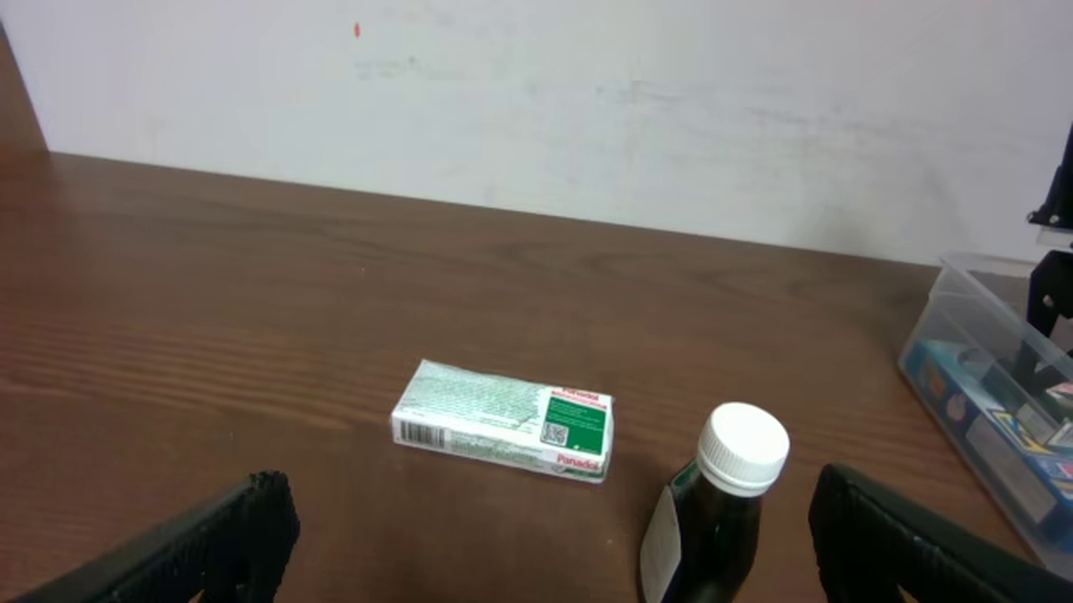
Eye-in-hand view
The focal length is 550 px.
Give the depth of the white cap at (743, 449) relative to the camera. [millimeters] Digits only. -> 193
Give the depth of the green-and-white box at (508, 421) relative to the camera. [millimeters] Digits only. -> 304
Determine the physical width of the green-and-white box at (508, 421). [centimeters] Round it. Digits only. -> 5
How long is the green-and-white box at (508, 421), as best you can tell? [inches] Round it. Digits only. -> 5
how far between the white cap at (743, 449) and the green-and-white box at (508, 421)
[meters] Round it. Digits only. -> 0.14
